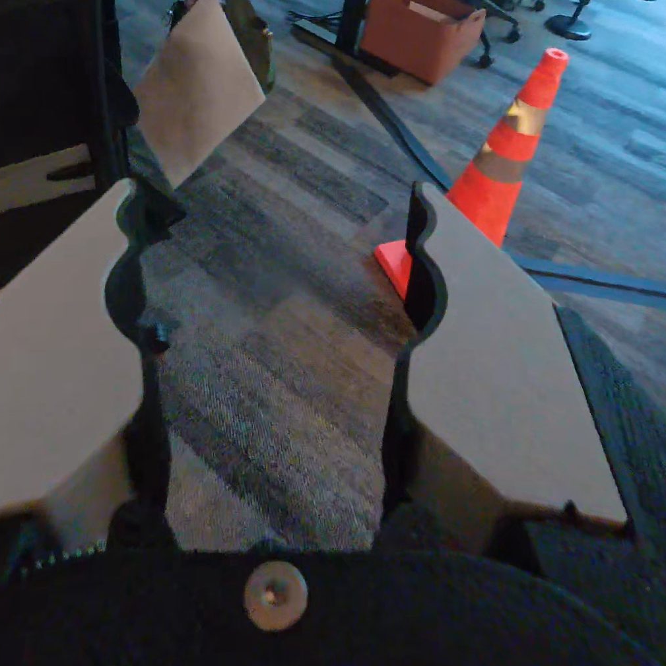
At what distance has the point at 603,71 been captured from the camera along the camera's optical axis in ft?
8.556

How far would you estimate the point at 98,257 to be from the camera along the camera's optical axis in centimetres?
9.6

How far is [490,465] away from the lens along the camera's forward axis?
73mm

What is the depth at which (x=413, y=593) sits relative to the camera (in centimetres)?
5.7

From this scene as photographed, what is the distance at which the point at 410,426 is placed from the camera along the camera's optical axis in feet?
0.250

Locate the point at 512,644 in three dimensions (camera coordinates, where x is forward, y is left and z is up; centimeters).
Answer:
(5.5, -1.5, -2.6)

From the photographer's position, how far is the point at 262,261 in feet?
4.887

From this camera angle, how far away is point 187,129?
1207mm

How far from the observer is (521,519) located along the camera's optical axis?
0.069m

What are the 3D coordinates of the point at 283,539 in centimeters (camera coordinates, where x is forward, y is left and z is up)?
(112.6, 10.8, -38.2)

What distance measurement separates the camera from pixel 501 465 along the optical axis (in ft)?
0.238

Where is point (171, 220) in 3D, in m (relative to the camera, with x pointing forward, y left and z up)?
(1.459, 0.472, 0.335)
